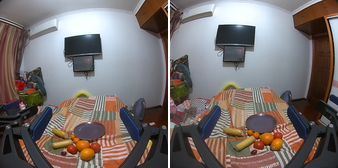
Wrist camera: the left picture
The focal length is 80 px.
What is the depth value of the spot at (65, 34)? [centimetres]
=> Approximately 148.5 cm
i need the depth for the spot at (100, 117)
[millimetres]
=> Approximately 596 mm
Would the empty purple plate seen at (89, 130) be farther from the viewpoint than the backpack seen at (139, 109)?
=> No
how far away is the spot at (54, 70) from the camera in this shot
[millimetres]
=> Approximately 1632 mm
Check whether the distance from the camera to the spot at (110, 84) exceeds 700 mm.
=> Yes
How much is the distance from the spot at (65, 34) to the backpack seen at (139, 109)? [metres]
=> Approximately 2.173 m
